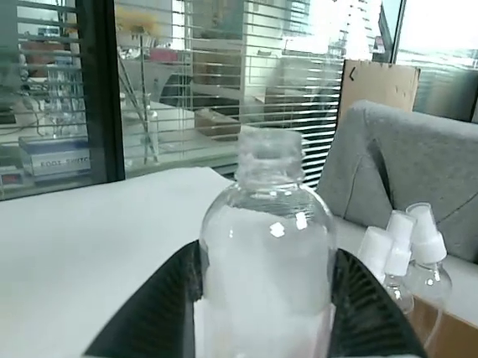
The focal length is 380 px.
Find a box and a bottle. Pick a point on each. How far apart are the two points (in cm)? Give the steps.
Box: at (49, 158), depth ~ 63.5 cm
Bottle: at (267, 238), depth ~ 11.8 cm
Offset across the image ~ 38.4 cm
Depth offset = 63.5 - 11.8 = 51.7 cm
Distance = sqrt(offset across the image**2 + depth offset**2) = sqrt(38.4**2 + 51.7**2) = 64.4 cm
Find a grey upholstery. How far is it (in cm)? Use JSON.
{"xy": [394, 158], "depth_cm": 43.8}
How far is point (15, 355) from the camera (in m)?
0.30
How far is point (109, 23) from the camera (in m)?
0.61
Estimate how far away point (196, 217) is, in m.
0.57
